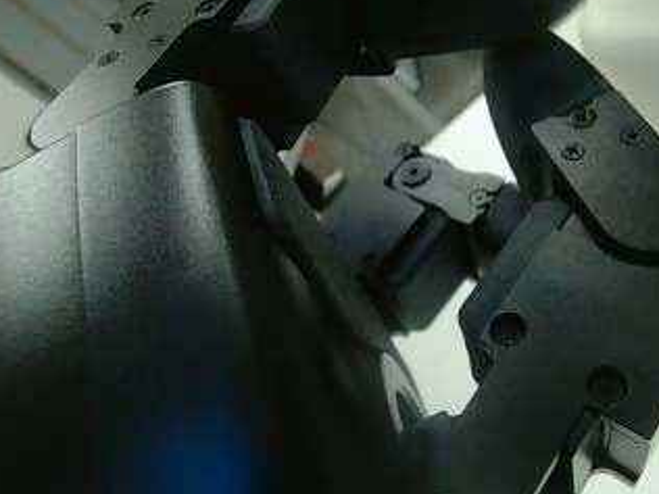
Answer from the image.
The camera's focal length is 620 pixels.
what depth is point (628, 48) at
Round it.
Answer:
approximately 0.13 metres
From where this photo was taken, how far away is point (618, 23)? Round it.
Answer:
approximately 0.14 metres
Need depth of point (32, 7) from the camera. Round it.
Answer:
approximately 2.95 metres
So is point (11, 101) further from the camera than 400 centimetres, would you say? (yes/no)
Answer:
no
